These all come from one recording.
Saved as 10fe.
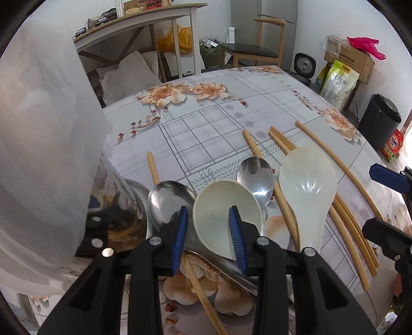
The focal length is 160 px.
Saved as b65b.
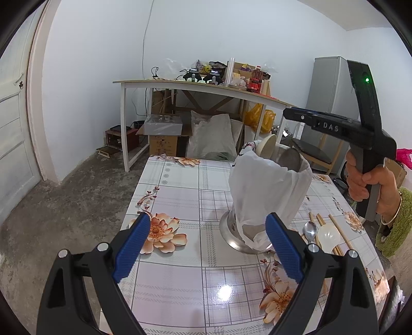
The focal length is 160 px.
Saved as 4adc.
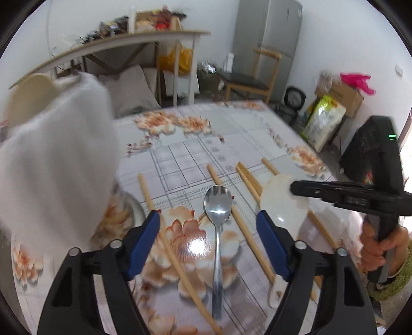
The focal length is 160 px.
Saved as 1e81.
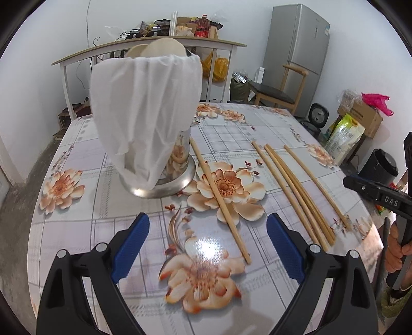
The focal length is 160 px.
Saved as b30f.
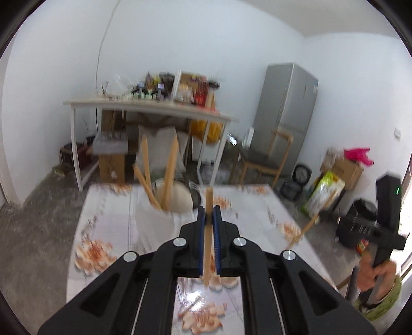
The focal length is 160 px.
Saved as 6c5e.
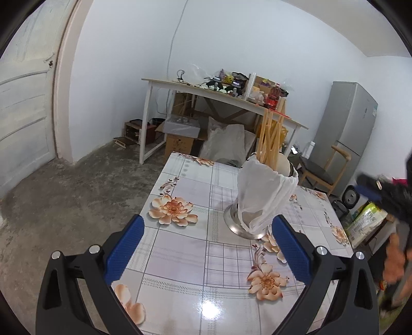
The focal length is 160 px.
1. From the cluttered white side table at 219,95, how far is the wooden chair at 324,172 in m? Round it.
1.20 m.
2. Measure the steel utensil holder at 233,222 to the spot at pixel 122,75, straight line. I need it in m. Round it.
1.70 m.
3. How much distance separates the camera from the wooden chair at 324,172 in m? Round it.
1.21 m.
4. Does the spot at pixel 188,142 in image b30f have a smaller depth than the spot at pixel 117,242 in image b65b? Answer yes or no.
No.
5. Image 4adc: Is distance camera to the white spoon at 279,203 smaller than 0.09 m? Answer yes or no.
No.
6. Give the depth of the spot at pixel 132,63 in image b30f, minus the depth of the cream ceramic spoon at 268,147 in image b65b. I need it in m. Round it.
1.38 m.
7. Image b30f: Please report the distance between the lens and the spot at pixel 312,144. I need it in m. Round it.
1.92 m.
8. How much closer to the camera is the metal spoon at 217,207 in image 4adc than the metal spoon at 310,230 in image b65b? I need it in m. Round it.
0.09 m.
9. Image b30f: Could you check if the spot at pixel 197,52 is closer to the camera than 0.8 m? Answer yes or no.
No.
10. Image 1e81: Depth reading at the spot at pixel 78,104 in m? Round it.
1.11 m.
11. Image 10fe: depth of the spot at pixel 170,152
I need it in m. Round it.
0.18 m.
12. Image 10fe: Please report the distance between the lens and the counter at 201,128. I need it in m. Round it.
0.20 m.
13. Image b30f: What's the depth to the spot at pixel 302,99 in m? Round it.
1.68 m.
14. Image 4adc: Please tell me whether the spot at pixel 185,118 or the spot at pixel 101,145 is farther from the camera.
The spot at pixel 185,118.
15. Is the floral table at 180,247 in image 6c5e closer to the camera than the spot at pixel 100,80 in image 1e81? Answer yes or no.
No.
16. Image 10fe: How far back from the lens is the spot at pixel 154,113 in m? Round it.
0.23 m.
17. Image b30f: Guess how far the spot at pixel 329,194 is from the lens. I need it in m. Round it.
1.24 m.
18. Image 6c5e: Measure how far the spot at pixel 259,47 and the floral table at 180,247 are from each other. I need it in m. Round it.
2.49 m.
